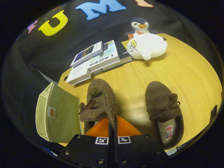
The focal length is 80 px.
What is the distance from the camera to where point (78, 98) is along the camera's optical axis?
37.3 cm

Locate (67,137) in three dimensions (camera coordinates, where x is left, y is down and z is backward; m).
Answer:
(0.160, 0.212, -0.166)

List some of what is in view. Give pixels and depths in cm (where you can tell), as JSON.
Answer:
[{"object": "white plush toy", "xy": [147, 46], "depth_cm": 25.1}, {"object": "penguin plush", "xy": [140, 25]}, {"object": "green fabric storage box", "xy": [60, 114], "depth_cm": 20.5}, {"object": "wooden table", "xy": [183, 70]}]

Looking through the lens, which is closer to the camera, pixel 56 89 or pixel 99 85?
pixel 99 85

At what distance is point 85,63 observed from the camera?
393 millimetres

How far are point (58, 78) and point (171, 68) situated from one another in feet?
3.83

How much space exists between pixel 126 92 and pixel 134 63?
6.65 inches

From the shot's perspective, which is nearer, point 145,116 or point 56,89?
point 145,116

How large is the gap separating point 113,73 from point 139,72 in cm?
11.8

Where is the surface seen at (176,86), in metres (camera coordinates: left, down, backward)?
(-0.229, 0.006, -0.202)

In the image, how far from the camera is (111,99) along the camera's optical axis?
14.5 cm

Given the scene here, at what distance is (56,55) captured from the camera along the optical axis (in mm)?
596

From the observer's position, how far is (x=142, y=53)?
275mm

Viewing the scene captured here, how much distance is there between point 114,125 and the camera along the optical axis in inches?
4.02

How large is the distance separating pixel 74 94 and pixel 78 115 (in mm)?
164

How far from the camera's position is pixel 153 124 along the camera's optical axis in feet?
0.58

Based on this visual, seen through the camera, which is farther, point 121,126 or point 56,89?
point 56,89

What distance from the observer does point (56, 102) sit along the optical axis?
21.8cm
